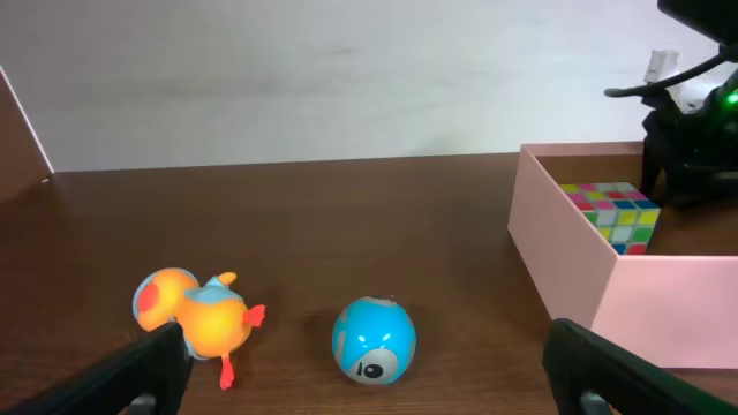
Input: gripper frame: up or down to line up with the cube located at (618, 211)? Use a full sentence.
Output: To aim directly at the cube located at (618, 211), the end effector must shift, in its own frame, down.
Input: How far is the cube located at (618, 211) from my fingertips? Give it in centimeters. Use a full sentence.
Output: The gap from the gripper tips to the cube located at (618, 211) is around 34 cm.
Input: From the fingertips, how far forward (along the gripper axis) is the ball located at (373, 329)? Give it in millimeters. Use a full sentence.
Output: The approach-axis offset between the TCP and the ball located at (373, 329) is 114 mm.
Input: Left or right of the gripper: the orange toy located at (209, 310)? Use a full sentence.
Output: To reach the orange toy located at (209, 310), the hand has to go left.
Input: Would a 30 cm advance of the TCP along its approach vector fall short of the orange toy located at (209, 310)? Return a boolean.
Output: False
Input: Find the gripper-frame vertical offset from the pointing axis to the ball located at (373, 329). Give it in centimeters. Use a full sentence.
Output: For the arm to point straight at the ball located at (373, 329), its up/down shift in the gripper's frame is 11 cm down.
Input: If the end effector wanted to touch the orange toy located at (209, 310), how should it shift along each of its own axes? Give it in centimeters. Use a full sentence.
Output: Measured from the fingertips in the tool frame, the orange toy located at (209, 310) lies 12 cm to the left, 12 cm down and 14 cm forward.
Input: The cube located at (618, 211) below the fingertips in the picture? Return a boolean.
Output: False.
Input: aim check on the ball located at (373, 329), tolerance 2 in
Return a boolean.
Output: False
